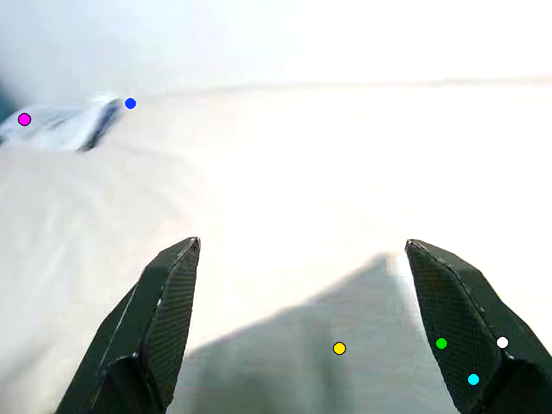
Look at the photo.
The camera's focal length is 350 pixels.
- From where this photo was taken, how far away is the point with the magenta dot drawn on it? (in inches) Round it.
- ~34 inches
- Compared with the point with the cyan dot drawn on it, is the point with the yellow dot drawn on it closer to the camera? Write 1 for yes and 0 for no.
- 0
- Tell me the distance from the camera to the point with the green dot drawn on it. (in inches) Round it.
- ~4 inches
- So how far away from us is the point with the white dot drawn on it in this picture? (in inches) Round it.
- ~3 inches
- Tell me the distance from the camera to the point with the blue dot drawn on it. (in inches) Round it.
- ~33 inches
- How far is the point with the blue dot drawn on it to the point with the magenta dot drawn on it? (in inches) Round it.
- ~11 inches
